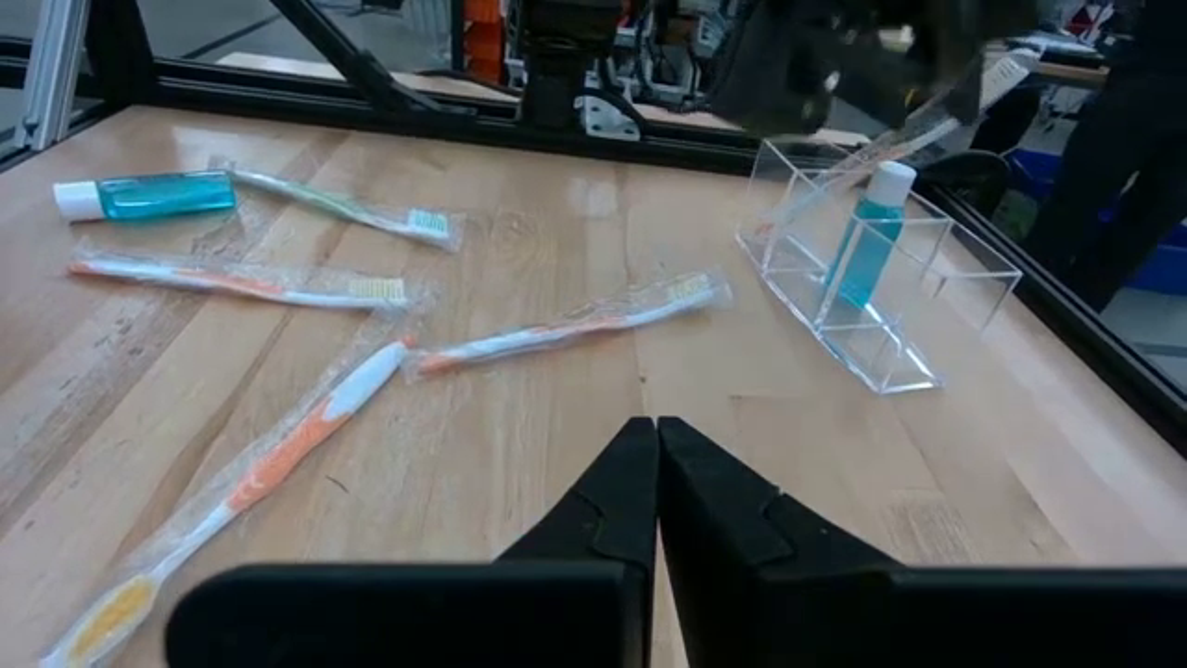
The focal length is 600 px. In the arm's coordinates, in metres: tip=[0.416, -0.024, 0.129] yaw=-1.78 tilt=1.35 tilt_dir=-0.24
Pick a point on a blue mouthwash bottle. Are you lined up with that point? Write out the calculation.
Blue mouthwash bottle: at (867, 238)
Spot straight below the gripper: below the picture
Offset right in the picture ~ 0.164 m
Offset up in the picture ~ 0.260 m
Picture right, in the arm's axes = (cos(yaw), sin(yaw)) = (cos(-1.78), sin(-1.78)) = (-0.208, -0.978)
Picture up, in the arm's axes = (-sin(yaw), cos(yaw)) = (0.978, -0.208)
Move = offset right * picture right + offset up * picture up = 0.164 * (-0.208, -0.978) + 0.260 * (0.978, -0.208) = (0.220, -0.214) m
Goal = tip + move = (0.416, -0.024) + (0.220, -0.214) = (0.636, -0.238) m
Distance to move = sqrt(0.220**2 + (-0.214)**2) = 0.307 m
Lined up (within 0.02 m)? 0.307 >= 0.02, so no
